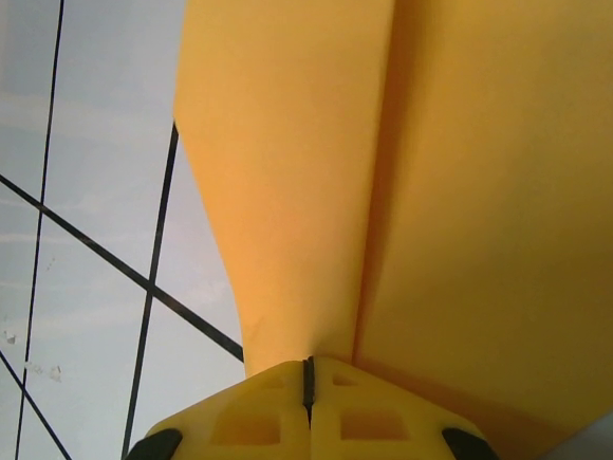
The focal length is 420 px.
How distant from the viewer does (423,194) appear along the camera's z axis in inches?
3.09

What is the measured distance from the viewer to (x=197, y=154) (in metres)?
0.12

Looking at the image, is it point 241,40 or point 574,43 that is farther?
point 241,40

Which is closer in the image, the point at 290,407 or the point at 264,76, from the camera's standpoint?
the point at 290,407

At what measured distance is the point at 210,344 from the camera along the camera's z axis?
120 millimetres

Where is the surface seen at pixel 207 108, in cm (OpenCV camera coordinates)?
(-2.7, -3.3, 11.2)

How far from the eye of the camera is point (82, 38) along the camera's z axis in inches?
6.58

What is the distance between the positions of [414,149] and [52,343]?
192 mm

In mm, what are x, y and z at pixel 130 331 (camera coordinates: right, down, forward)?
(-63, 36, 148)

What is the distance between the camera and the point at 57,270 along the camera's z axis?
187 millimetres

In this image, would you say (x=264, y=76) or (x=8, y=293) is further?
(x=8, y=293)

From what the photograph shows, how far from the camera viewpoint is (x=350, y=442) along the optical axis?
0.06 m

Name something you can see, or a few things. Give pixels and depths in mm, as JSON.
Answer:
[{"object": "paper plane", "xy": [471, 185], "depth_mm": 73}]

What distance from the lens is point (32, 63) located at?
0.20 m

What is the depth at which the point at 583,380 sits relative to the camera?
65 mm

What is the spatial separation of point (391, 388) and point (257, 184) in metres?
0.06

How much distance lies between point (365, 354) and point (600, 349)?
4.2 centimetres

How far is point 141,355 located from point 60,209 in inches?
3.30
